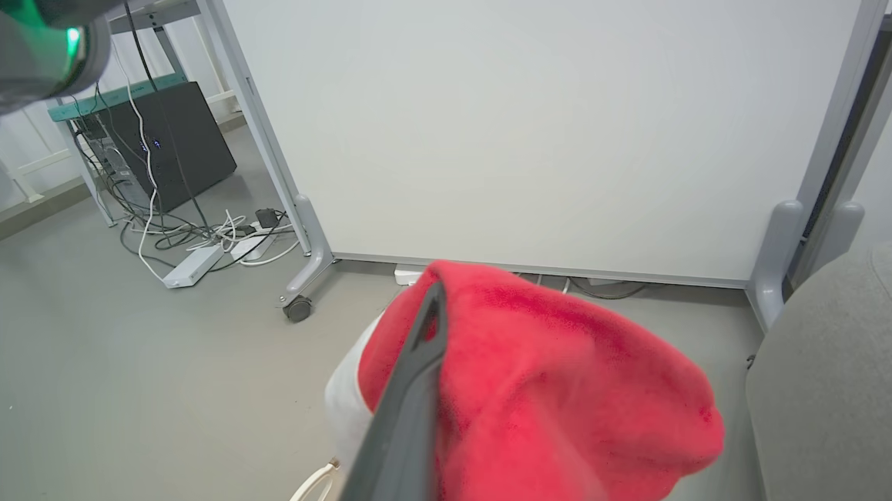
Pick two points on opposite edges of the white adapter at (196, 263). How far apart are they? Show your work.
Physical size ≈ 20.3 cm
Edges: (170, 288), (218, 245)
Apparent size = sqrt((218 - 170)^2 + (288 - 245)^2) = 64 px
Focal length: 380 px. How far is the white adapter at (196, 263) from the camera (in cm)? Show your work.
Distance = focal length * physical size / apparent size = 380 * 20.3 / 64 = 120.5 cm
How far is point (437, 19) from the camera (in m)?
0.58
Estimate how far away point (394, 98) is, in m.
0.68
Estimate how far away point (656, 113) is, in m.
0.56
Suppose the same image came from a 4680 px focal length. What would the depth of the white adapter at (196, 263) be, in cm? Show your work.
Distance = focal length * physical size / apparent size = 4680 * 20.3 / 64 = 1484.4 cm
